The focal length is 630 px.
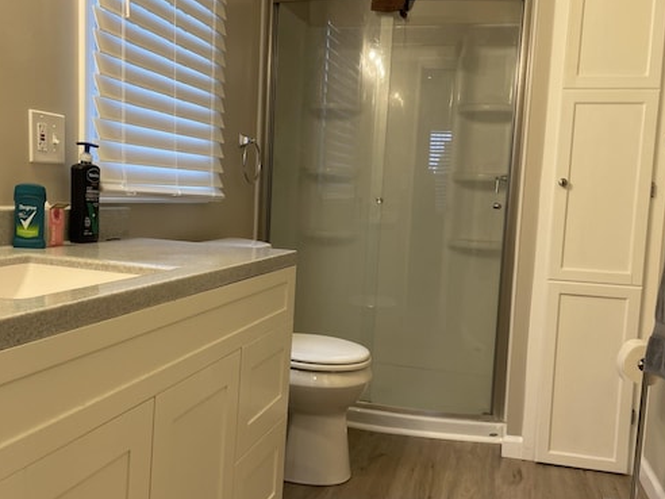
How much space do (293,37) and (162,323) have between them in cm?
223

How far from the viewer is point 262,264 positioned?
1478 mm

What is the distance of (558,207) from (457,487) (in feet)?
3.57

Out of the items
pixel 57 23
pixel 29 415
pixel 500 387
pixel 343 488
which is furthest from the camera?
pixel 500 387

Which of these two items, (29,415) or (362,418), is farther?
(362,418)

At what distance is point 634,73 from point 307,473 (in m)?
1.84

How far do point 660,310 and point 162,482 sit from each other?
1.55m

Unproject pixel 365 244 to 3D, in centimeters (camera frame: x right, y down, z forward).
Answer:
(17, -3, 323)

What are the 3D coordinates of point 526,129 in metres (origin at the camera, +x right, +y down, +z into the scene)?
(0.76, -0.47, 2.51)

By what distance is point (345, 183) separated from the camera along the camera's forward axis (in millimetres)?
3176

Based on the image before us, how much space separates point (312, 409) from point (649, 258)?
1356mm

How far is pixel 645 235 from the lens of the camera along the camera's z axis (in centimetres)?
234

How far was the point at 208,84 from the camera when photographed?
7.41ft

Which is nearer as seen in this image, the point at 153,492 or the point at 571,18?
the point at 153,492

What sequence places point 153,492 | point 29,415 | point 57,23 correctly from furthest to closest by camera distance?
point 57,23 > point 153,492 > point 29,415

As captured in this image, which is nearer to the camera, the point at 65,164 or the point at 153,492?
the point at 153,492

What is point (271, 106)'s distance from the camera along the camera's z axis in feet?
9.45

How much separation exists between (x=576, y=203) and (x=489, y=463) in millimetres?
1045

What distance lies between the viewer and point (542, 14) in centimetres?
243

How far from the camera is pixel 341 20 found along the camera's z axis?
3025 millimetres

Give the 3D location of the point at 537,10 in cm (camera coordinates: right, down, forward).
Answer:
(80, -93, 248)

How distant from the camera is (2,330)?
0.71m

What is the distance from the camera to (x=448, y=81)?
3071 mm
